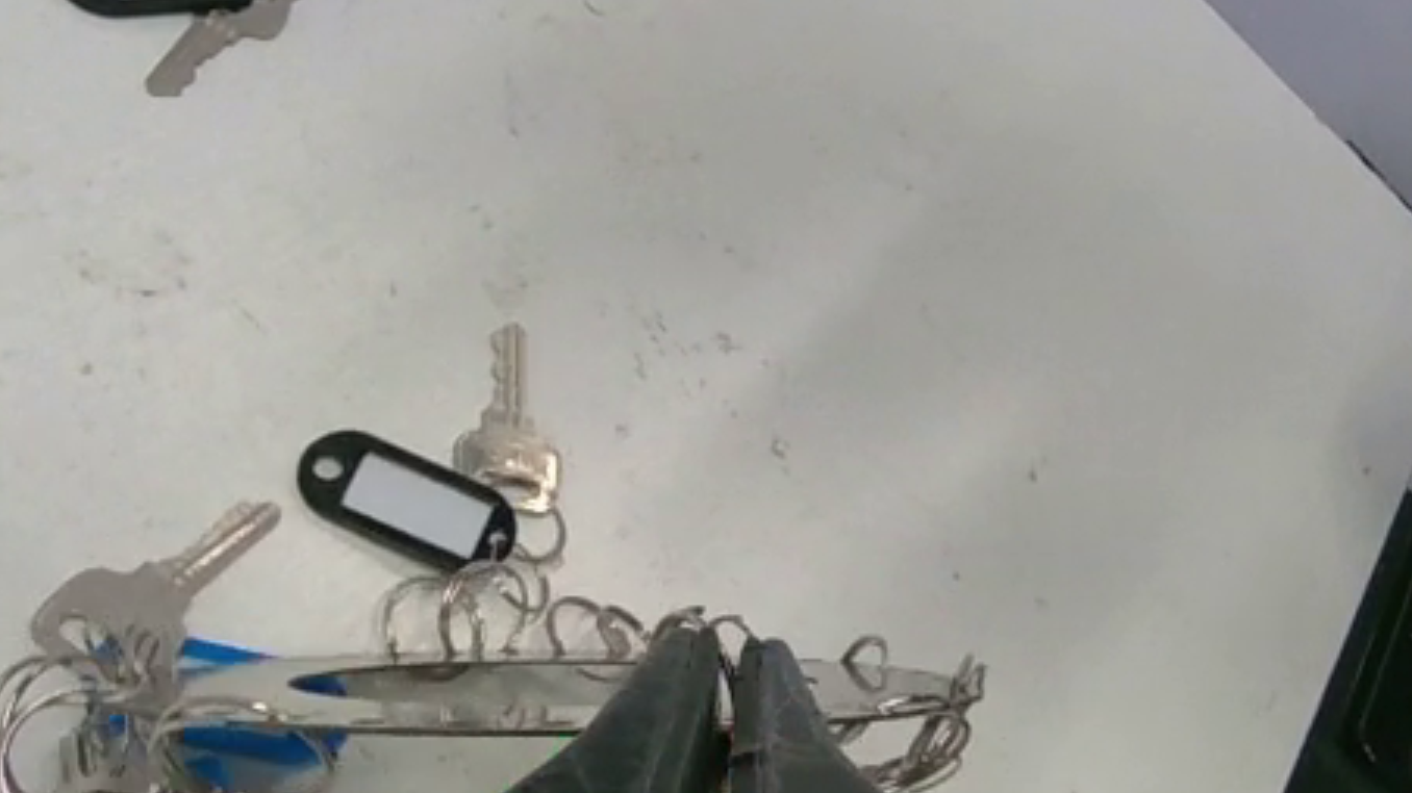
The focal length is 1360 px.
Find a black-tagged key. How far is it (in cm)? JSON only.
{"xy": [382, 491], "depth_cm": 29.8}
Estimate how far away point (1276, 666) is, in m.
0.42
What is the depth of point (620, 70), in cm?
40.5
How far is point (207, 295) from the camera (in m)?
0.30
